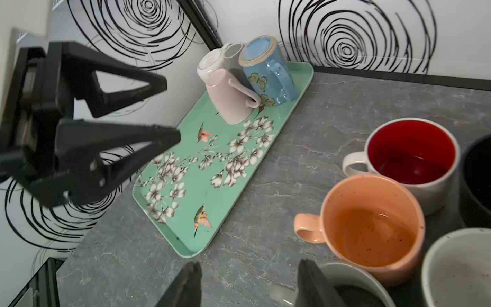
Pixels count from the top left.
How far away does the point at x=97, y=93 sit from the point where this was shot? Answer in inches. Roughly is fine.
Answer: Approx. 8 in
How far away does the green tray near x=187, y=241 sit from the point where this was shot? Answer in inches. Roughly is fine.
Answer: Approx. 17 in
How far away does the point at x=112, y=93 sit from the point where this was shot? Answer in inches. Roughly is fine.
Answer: Approx. 9 in
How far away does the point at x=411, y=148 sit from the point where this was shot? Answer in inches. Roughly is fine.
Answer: Approx. 11 in
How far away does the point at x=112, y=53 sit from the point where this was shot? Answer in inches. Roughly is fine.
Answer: Approx. 23 in
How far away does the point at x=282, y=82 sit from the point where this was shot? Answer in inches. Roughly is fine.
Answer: Approx. 16 in
